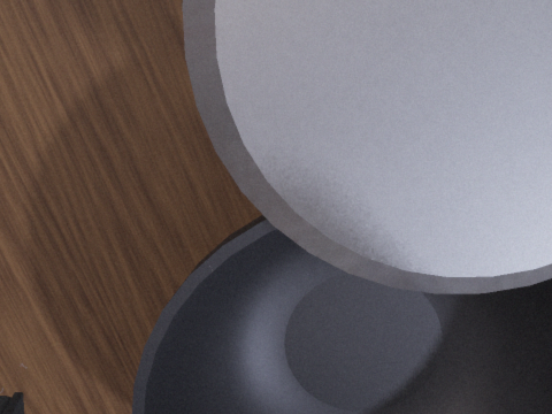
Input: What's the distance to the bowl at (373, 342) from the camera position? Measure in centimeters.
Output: That's 21.9 cm.
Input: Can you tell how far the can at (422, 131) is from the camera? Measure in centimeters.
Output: About 8.0 cm from the camera.
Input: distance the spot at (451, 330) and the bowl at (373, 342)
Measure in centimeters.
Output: Approximately 2.4 cm.
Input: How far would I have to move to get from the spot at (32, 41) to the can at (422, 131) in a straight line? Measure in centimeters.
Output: They're about 14.9 cm apart.
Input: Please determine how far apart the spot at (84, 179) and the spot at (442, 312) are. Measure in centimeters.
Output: 11.4 cm or so.
